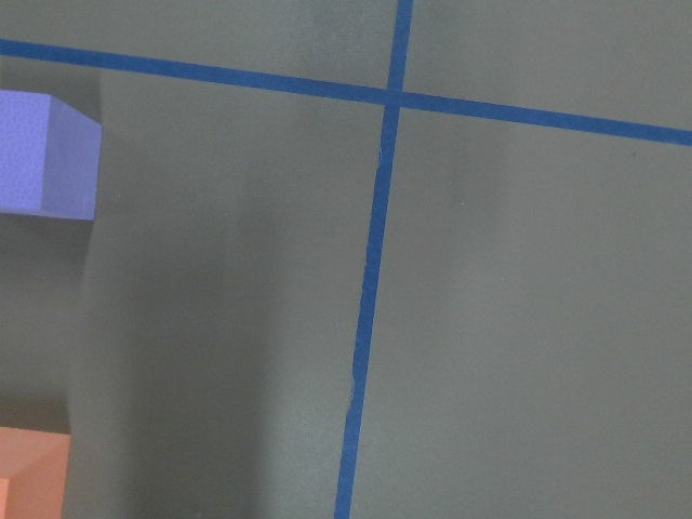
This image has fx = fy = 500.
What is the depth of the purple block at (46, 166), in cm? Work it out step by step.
True size ≈ 6.2 cm
Endpoints: (42, 215), (52, 96)
Apparent size = √((52 − 42)² + (215 − 96)²) = 119 px
Depth = focal length × true size / apparent size = 500 × 6.2 / 119 = 26.1 cm
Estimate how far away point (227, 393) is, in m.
0.32
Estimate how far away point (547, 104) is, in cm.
33.0
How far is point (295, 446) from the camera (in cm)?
32.4
